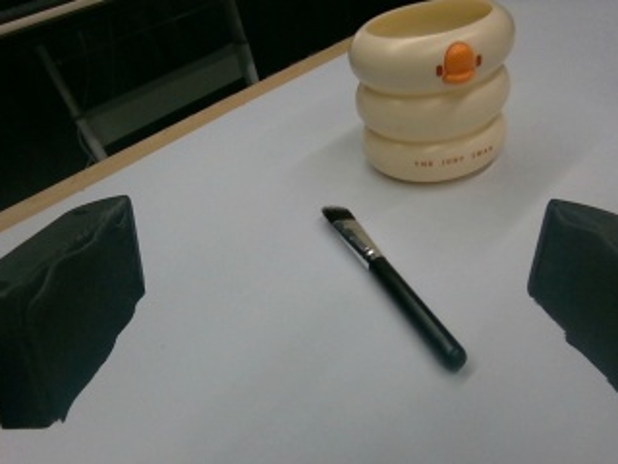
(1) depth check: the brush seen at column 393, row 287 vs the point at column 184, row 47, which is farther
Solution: point at column 184, row 47
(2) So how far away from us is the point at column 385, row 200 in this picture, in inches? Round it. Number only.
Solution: 12
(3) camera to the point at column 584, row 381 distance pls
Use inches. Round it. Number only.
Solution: 7
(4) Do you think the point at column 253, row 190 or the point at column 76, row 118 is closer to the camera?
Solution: point at column 253, row 190
